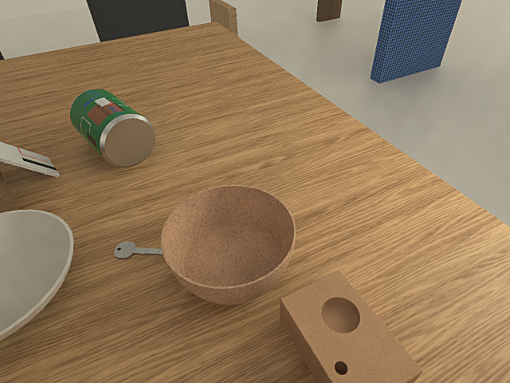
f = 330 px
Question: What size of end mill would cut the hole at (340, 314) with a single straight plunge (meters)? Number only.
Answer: 0.03

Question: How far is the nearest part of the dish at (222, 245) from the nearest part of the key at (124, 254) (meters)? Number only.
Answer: 0.02

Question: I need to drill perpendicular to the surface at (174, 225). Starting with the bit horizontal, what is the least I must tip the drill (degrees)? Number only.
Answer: 8

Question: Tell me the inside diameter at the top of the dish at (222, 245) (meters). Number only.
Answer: 0.12

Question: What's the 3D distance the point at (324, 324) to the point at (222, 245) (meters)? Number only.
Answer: 0.13

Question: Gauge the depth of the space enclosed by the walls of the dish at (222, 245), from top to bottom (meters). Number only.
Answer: 0.04

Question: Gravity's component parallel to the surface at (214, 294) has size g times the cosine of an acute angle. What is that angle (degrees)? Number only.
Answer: 8

